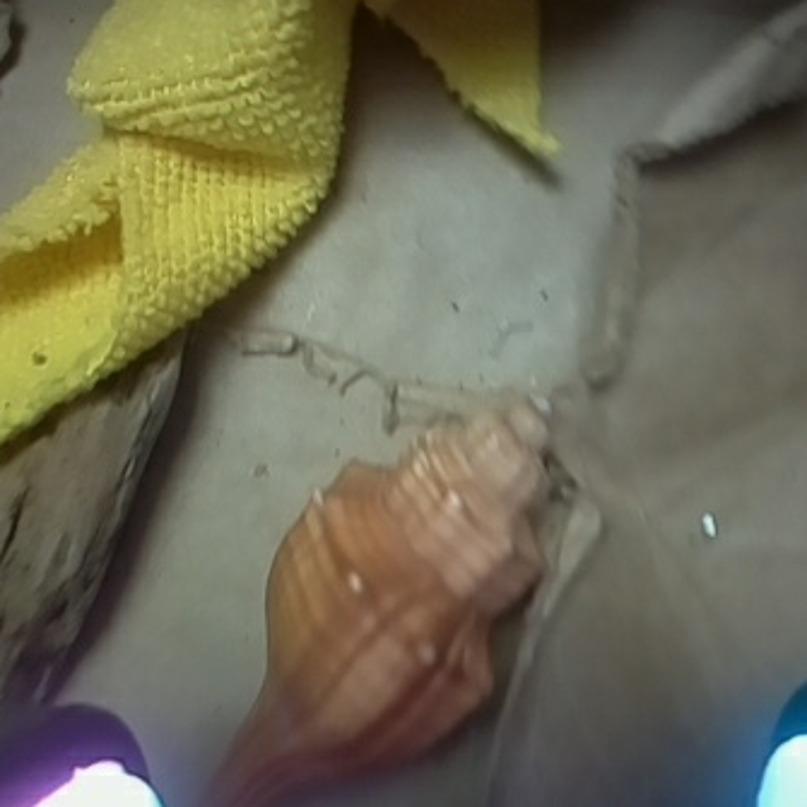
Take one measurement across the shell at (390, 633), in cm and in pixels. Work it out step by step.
Actual size ≈ 3.0 cm
Edges: (267, 581), (493, 677)
Size in the image = √((493 - 267)² + (677 - 581)²) = 246 px
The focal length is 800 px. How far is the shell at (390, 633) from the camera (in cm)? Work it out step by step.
Depth = focal length × actual size / size in the image = 800 × 3.0 / 246 = 9.8 cm
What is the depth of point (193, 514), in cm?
11.6
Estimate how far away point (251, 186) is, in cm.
10.8
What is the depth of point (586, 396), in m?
0.11
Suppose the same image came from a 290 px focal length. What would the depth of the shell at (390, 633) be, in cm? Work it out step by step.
Depth = focal length × actual size / size in the image = 290 × 3.0 / 246 = 3.5 cm
